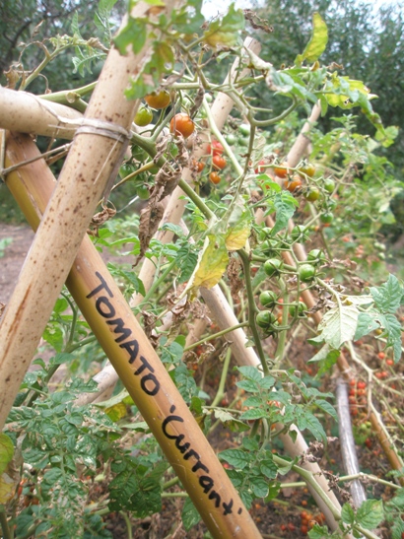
[request] Please tell me the depth of the tomato leaf at pixel (210, 263) as seen from the camera. Measure in centimetres. Digits only.
[reply] 50.8
[request] Taking depth into account, what's the distance between the plant stem at pixel (252, 310) and the tomato leaf at pixel (210, 263)? Measure in centimetres. Digits only.
[reply] 11.4
[request] depth from camera for the plant stem at pixel (252, 310)
Measure in centimetres. Digits only.
[reply] 60.5
[request] What's the distance from my viewpoint to pixel (23, 109)? Measure in centimetres. Digits only.
[reply] 47.1
[request] Tell me which of pixel (18, 168) and pixel (373, 321) sits nearer to the lens.
[reply] pixel (18, 168)
[request] Estimate the true distance between pixel (18, 168) and pixel (23, 109). Measure in centimetres. Digits only.
[reply] 4.4
[request] Please report the distance between the lens and pixel (105, 442). Measure in centimetres. Digits only.
[reply] 62.4
